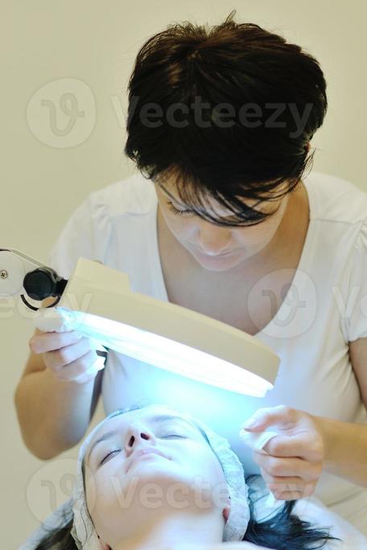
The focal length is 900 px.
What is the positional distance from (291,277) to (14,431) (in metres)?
1.07

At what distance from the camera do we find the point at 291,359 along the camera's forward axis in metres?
1.46

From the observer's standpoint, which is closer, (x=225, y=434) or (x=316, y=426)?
(x=316, y=426)

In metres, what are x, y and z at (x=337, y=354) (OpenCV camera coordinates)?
(0.25, 0.13, 1.46)

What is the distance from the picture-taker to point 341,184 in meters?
1.52

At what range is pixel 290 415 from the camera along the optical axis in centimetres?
120

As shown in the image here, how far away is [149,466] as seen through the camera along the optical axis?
130 centimetres

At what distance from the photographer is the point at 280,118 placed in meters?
1.10

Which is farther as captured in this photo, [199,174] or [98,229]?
[98,229]

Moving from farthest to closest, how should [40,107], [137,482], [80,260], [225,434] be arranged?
[40,107] → [225,434] → [137,482] → [80,260]

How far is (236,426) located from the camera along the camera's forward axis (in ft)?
4.98

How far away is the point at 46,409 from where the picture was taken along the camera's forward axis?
1.52 m

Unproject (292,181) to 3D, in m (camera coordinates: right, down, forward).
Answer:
(0.14, -0.12, 1.18)

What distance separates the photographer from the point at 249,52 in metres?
1.10

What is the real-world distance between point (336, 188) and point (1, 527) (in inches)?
49.3

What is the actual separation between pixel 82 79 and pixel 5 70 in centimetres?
19

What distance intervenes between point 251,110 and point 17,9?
1.26m

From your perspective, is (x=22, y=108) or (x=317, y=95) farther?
(x=22, y=108)

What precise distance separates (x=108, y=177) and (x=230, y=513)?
106cm

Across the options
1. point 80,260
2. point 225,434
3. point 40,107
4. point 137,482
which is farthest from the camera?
point 40,107

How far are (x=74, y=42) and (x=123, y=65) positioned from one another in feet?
0.42

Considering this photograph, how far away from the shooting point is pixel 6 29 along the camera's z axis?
7.13 feet

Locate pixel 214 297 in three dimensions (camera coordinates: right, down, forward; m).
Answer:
(0.05, 0.04, 1.48)
